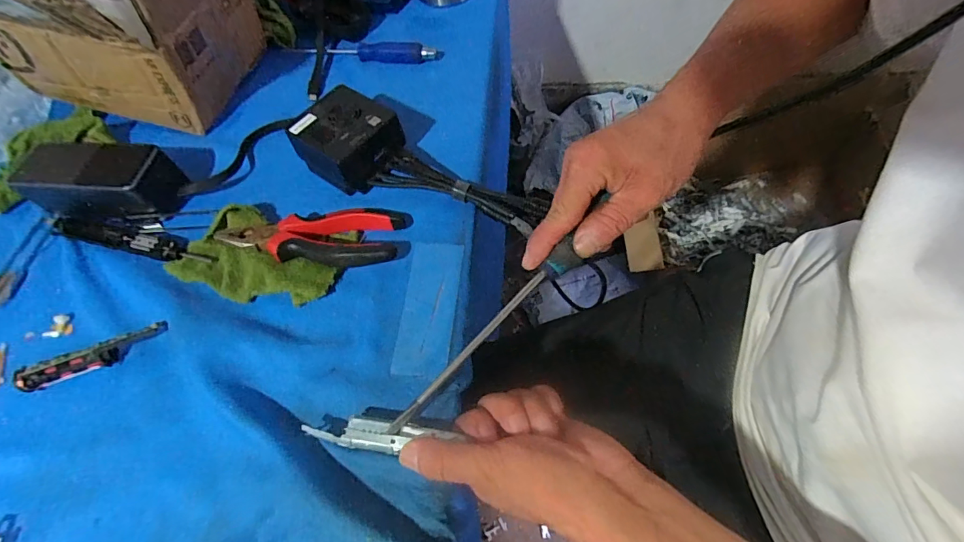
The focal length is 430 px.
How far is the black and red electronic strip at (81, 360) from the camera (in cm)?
32.9
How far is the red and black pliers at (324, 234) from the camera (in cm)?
36.2
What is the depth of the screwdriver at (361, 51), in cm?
49.8
